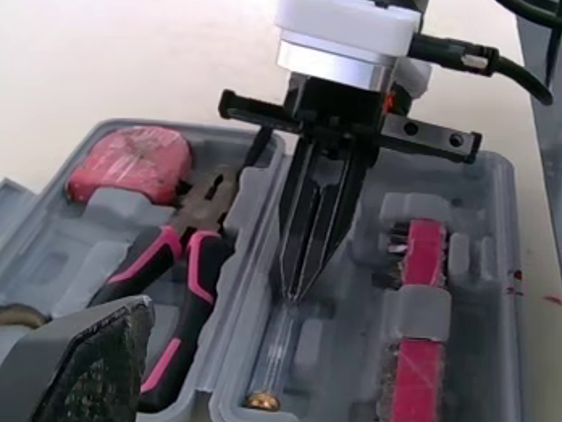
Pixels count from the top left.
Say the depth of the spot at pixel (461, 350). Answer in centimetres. 25.4 centimetres
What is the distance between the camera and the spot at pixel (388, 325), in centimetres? 26.2 centimetres
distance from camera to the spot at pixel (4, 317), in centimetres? 27.2 centimetres
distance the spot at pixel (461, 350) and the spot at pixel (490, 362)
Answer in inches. 0.5 inches
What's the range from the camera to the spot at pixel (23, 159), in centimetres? 38.5 centimetres
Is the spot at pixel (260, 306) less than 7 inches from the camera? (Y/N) N
